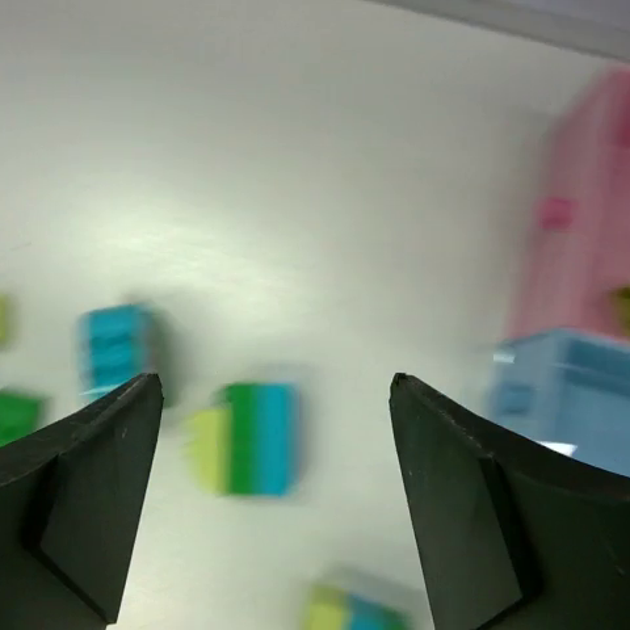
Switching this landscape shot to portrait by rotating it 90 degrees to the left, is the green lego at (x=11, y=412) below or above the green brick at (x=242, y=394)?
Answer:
Below.
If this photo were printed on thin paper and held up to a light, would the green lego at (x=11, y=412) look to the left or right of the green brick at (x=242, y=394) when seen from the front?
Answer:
Left.
